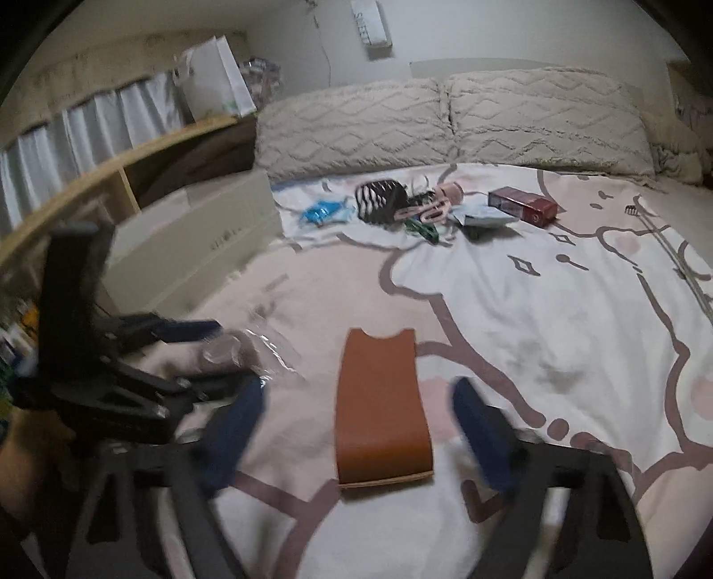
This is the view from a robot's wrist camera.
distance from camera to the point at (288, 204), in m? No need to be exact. 0.57 metres
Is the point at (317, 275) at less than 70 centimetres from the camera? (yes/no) yes
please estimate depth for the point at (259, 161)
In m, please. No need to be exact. 0.79 metres
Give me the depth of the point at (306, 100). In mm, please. 722 millimetres
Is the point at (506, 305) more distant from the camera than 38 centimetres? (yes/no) no
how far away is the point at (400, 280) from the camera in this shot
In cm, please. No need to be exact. 24 centimetres
